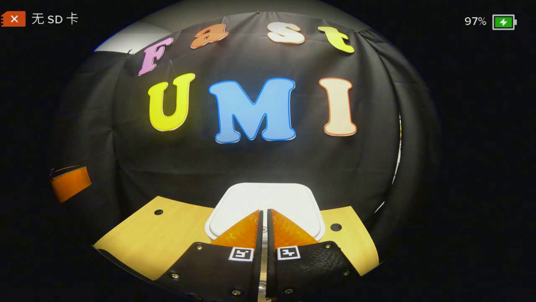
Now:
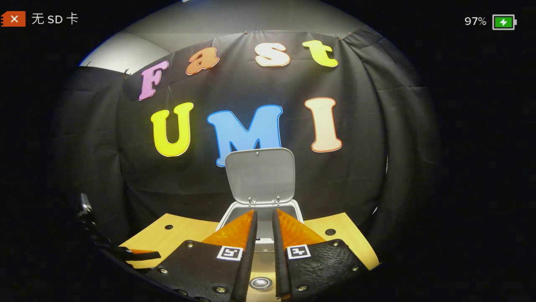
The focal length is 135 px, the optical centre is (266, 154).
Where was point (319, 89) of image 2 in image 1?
[334, 71]
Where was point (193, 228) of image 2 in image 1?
[184, 214]
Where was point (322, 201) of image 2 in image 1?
[328, 190]
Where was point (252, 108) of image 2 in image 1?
[261, 80]
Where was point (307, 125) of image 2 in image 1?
[320, 104]
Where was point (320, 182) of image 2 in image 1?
[329, 169]
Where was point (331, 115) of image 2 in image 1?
[347, 98]
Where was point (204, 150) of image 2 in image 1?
[203, 124]
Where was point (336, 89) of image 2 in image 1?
[352, 74]
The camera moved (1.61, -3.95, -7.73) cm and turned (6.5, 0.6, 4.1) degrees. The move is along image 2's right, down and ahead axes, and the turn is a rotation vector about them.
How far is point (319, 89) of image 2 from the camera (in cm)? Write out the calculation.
In image 1: (334, 71)
Lens distortion: too large to triangulate
Depth by eye ≈ 57.7 cm
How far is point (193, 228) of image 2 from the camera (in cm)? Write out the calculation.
In image 1: (184, 214)
Lens distortion: too large to triangulate
Depth by eye ≈ 54.5 cm
